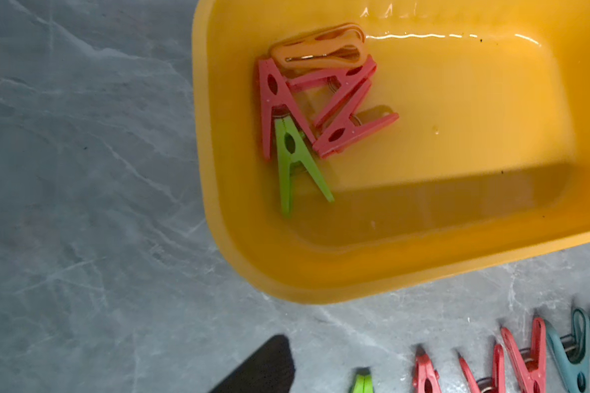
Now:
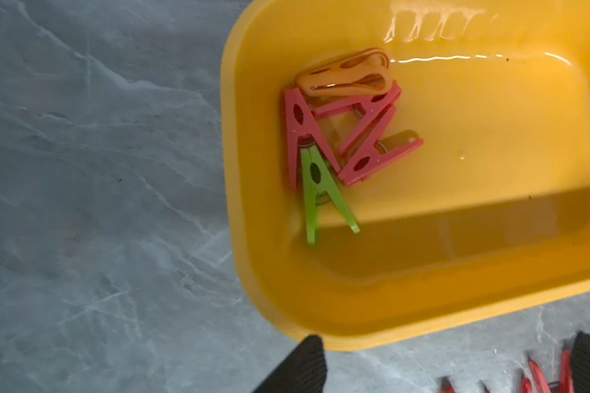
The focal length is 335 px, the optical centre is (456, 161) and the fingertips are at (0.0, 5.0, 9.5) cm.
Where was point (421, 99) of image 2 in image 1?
[397, 75]
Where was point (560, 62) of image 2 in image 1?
[531, 44]
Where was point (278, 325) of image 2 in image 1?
[256, 283]
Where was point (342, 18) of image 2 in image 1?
out of view
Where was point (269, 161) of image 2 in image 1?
[243, 130]
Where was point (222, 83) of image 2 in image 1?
[193, 51]
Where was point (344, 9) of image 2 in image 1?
out of view
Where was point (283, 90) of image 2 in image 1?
[257, 60]
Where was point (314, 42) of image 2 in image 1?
[288, 13]
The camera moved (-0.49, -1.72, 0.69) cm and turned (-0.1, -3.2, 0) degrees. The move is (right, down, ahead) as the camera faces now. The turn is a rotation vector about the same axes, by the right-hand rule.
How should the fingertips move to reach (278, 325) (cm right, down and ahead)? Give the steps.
In image 1: (256, 283)
Lens distortion: small
With the camera's turn undone = (256, 283) rotated by (0.1, 3.2, 0) degrees = (281, 279)
Disparity in y = 279 − 325 = -46 px
Pixels from centre = 279 − 161 = 118 px
Depth = (focal length × move down − pixels from centre × move ahead) ÷ disparity = (335 × (-1.72) − 118 × 0.69) ÷ (-46) = (-576.2 − 81.42) ÷ (-46) = -657.62 ÷ (-46) = 14.3 cm
Right of the camera ≈ -7.6 cm
Down from the camera ≈ 6.6 cm
Offset = (right, down, depth) − fingertips = (-7.6, 6.6, 14.3) − (0.0, 5.0, 9.5) = (-7.6, 1.6, 4.8) cm
Between the fingers? no
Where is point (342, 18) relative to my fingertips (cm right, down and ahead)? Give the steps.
In image 1: out of view, so can't triangulate
Estimated depth ≈ 18.6 cm
Right of the camera ≈ -6.3 cm
Down from the camera ≈ -7.5 cm
Offset = (right, down, depth) − fingertips = (-6.3, -7.5, 18.6) − (0.0, 5.0, 9.5) = (-6.3, -12.5, 9.1) cm
Between the fingers? no
